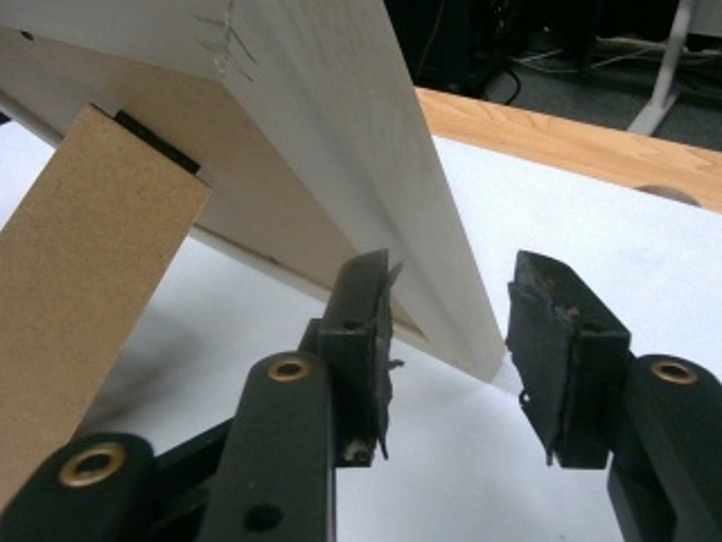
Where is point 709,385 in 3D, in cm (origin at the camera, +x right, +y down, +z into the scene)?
(4.6, 1.5, 6.1)

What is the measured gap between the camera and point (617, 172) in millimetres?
340

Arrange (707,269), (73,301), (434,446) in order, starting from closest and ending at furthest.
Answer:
(73,301), (434,446), (707,269)

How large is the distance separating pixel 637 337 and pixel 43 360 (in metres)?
0.244

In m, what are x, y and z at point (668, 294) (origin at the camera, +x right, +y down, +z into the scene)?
(0.156, 0.012, 0.235)

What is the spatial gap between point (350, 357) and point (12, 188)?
0.426m

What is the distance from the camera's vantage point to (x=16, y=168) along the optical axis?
1.377 feet

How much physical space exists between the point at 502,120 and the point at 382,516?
33.7 centimetres

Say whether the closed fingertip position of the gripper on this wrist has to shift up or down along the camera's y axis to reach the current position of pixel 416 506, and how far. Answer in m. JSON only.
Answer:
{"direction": "down", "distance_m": 0.084}

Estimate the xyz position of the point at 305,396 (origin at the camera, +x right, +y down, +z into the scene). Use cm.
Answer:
(-0.7, 1.6, 6.4)

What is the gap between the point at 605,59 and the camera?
5.524 feet

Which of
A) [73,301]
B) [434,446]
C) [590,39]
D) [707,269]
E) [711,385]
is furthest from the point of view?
[590,39]

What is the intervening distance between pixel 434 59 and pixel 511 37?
42.6 cm

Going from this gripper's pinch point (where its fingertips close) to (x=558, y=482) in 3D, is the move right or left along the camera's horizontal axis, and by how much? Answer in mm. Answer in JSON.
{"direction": "right", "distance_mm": 58}

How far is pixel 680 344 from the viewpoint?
21.5 centimetres

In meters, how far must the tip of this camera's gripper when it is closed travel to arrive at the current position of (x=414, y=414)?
0.116

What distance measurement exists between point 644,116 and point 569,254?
143.4cm

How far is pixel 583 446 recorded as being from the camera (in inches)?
3.05

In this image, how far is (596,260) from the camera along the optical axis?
25.9cm

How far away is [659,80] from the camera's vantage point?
1.378 meters

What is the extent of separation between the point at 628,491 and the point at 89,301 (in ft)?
0.554

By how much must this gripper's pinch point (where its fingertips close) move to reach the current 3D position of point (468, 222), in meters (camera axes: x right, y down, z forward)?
(0.048, -0.036, 0.186)

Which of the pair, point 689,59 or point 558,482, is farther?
point 689,59

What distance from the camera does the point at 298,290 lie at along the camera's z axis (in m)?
0.276

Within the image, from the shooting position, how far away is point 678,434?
54 mm

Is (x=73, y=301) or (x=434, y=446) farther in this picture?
(x=434, y=446)

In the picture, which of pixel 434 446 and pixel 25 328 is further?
pixel 434 446
